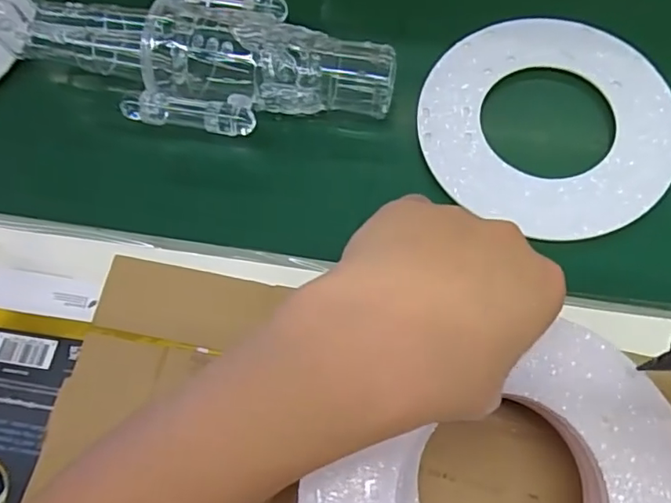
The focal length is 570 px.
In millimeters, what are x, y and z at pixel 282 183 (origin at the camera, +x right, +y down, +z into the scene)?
(-42, -56, 475)

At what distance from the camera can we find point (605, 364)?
0.942 feet

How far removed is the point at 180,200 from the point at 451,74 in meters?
0.242

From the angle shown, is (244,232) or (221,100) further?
(244,232)

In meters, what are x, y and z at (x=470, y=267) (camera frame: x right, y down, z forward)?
(0.048, 0.006, 0.199)

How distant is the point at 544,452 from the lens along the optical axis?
33.6 centimetres

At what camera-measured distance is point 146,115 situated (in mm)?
427

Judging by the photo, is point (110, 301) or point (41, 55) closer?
point (110, 301)

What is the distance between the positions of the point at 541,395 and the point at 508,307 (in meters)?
0.117

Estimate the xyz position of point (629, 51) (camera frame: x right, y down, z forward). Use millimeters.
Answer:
(234, -159, 443)

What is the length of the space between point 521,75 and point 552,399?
0.271 m

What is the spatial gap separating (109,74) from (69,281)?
165 millimetres

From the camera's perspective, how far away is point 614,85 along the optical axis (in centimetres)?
43.4

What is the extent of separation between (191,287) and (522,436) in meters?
0.263

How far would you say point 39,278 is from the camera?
0.417 metres

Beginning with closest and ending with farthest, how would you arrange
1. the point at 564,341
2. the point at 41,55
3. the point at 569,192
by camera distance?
the point at 564,341
the point at 569,192
the point at 41,55

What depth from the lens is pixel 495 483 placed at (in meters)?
0.337

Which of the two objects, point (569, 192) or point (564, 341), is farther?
point (569, 192)

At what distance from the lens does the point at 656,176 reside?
40.3 cm

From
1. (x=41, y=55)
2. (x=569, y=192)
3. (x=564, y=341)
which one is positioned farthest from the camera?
(x=41, y=55)

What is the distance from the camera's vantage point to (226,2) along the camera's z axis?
446 mm

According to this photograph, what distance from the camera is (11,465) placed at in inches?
14.72

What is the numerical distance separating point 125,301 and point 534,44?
37.3cm
